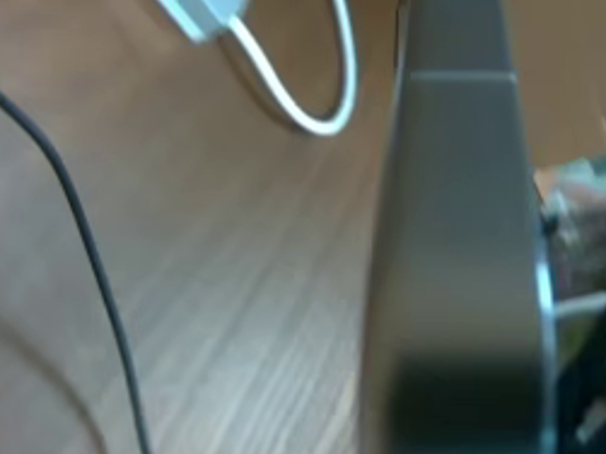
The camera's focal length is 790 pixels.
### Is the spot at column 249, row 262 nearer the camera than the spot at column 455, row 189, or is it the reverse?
The spot at column 455, row 189 is closer.

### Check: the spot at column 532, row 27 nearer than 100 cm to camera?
yes

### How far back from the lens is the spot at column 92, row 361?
The depth is 35.9 cm.

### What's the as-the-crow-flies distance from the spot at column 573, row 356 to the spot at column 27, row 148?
182.7 cm or so.

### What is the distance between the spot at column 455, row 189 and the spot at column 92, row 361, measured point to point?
About 31.9 cm.

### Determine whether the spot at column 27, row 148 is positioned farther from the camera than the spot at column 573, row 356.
no

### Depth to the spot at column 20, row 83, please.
Approximately 36.3 cm.

